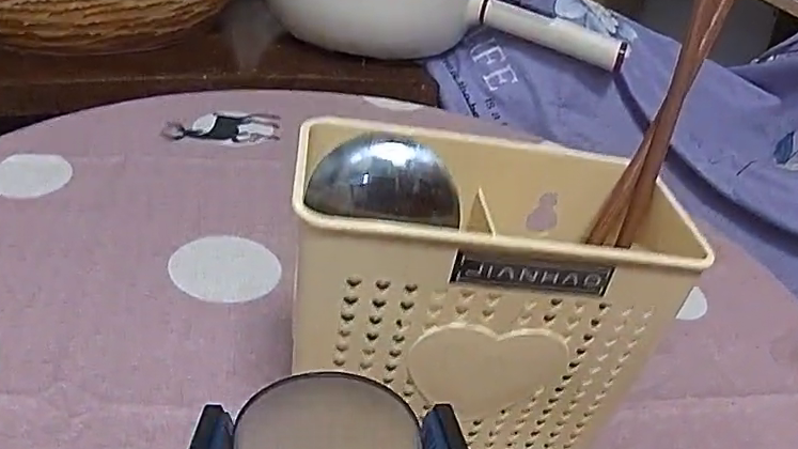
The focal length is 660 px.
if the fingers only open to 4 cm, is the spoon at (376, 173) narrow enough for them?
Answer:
yep
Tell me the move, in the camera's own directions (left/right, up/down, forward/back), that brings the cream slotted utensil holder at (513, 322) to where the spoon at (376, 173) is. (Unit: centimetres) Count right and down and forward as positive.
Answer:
-4.6, -4.6, -1.7
